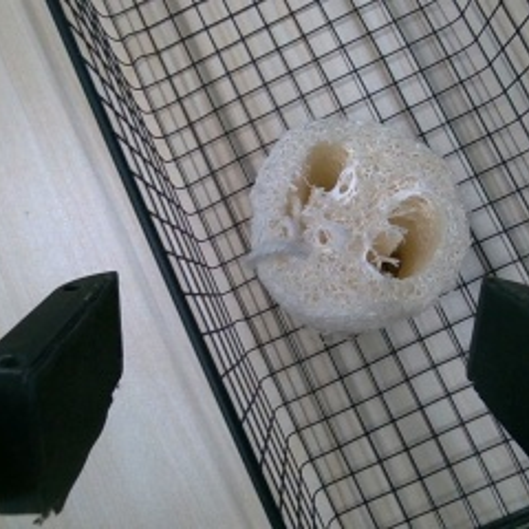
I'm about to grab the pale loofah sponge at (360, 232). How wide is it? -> 5.8 cm
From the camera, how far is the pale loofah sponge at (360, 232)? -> 12.7 cm
